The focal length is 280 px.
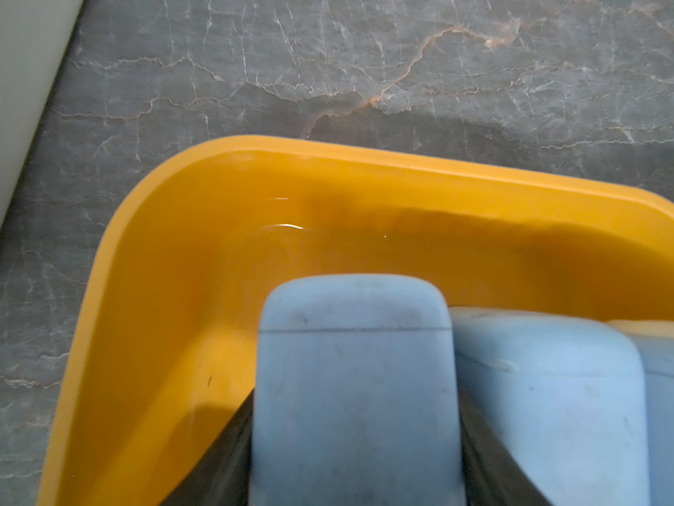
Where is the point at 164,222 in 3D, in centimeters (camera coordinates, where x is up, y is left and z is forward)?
(1.1, 6.6, 11.2)

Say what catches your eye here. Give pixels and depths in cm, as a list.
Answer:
- blue pencil sharpener (354, 315): 7.0 cm
- yellow storage box (252, 146): 10.7 cm

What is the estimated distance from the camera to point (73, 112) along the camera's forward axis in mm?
170

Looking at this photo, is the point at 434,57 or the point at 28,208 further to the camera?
the point at 434,57

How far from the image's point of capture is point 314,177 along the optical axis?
0.12 metres

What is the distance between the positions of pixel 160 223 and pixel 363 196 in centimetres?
8.3

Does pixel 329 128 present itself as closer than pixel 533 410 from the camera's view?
No

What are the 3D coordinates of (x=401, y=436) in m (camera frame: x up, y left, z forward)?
(-0.039, -0.015, 0.065)

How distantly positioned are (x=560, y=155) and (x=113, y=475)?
27.9cm

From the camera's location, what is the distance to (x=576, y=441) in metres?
0.08

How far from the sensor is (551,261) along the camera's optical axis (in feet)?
0.53

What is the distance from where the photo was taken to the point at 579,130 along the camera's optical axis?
0.18 meters

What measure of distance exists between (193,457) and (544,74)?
30.9 centimetres

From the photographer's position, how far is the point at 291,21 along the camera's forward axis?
0.605ft

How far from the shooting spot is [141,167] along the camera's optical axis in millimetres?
167

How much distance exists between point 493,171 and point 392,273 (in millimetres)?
75

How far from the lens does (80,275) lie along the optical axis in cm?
15.9

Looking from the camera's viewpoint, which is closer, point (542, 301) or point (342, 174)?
point (342, 174)
